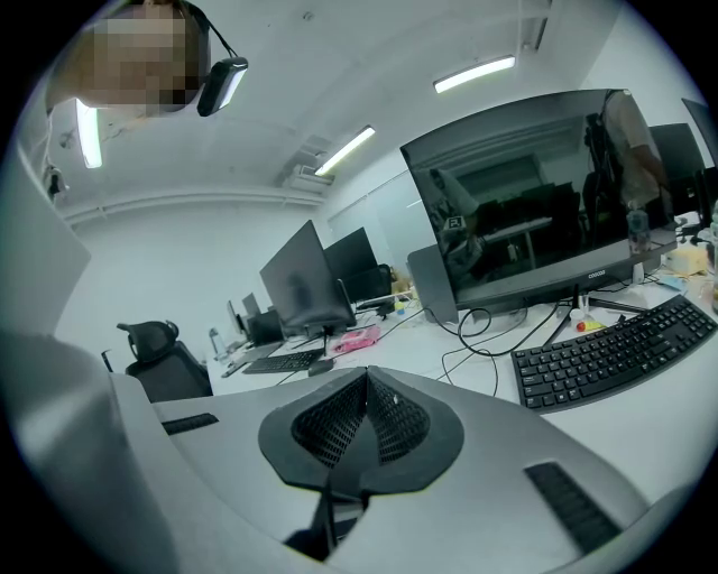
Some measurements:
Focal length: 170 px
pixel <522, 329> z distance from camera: 30.2 cm
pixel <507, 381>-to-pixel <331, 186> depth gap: 310.7 cm
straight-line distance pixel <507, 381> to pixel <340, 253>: 91.3 cm
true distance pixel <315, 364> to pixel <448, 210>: 53.8 cm
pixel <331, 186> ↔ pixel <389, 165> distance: 138.7 cm
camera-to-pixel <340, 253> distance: 96.0 cm
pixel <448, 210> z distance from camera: 28.6 cm
